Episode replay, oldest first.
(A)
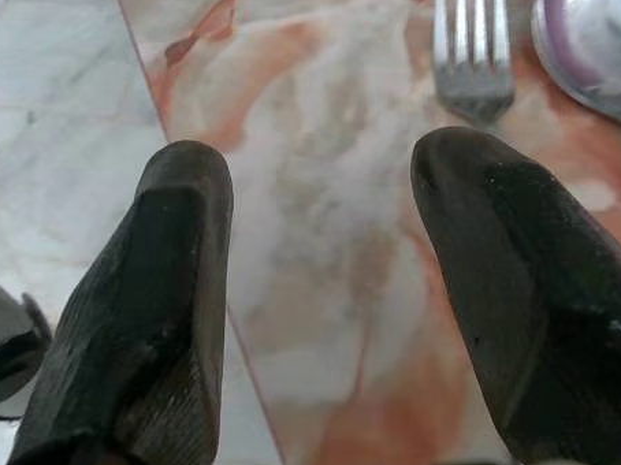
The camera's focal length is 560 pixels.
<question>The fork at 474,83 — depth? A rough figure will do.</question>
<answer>That's 17 centimeters.</answer>
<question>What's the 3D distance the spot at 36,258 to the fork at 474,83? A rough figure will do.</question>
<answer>Best guess: 103 centimeters.</answer>
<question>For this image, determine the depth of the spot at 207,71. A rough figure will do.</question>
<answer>19 centimeters, roughly.</answer>
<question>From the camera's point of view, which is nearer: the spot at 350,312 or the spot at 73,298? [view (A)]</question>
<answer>The closer one is the spot at 73,298.</answer>
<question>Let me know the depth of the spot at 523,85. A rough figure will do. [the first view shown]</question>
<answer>The depth is 17 centimeters.</answer>
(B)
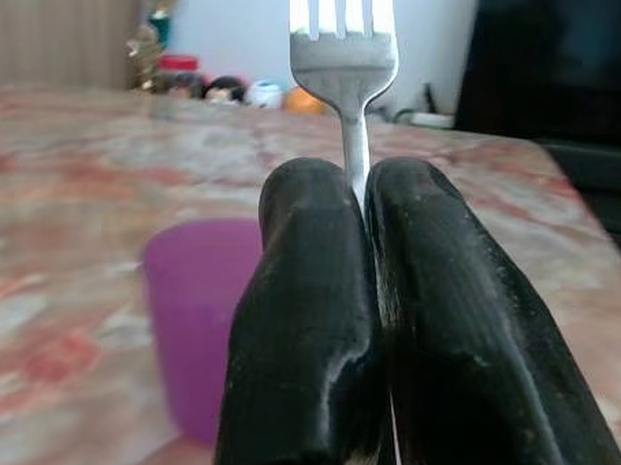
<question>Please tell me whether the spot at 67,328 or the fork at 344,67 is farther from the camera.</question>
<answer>It's the spot at 67,328.</answer>
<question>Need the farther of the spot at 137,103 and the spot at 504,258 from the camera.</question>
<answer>Probably the spot at 137,103.</answer>
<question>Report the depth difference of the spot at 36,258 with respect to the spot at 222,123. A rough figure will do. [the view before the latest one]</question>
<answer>85 centimeters more distance.</answer>
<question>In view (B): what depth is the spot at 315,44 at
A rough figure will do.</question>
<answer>12 centimeters, roughly.</answer>
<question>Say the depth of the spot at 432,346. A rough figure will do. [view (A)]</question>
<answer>It's 14 centimeters away.</answer>
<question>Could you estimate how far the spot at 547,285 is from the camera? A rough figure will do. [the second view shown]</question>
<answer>Looks like 42 centimeters.</answer>
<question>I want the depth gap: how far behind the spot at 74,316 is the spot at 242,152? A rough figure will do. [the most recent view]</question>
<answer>33 centimeters behind.</answer>
